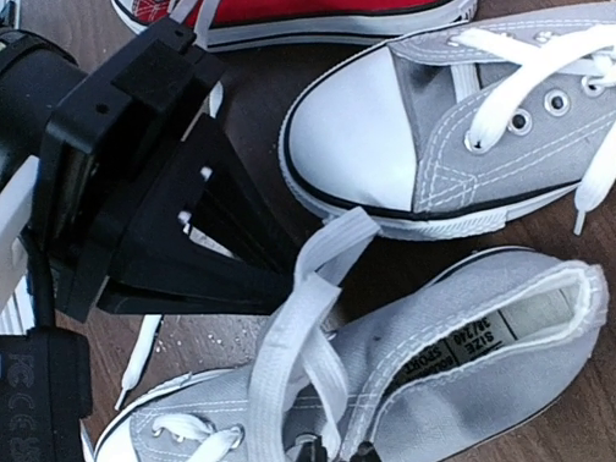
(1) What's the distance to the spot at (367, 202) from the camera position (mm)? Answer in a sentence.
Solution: From the lens, the spot at (367, 202) is about 148 mm away.
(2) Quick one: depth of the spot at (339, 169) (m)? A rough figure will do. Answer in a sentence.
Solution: The range from the camera to the spot at (339, 169) is 0.15 m.
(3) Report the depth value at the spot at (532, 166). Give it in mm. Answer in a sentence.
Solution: The spot at (532, 166) sits 123 mm from the camera.
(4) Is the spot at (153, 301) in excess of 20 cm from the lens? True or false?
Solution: False
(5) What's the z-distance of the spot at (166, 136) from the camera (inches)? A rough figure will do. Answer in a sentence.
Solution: The distance between the lens and the spot at (166, 136) is 5 in.
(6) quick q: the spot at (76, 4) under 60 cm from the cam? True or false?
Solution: True
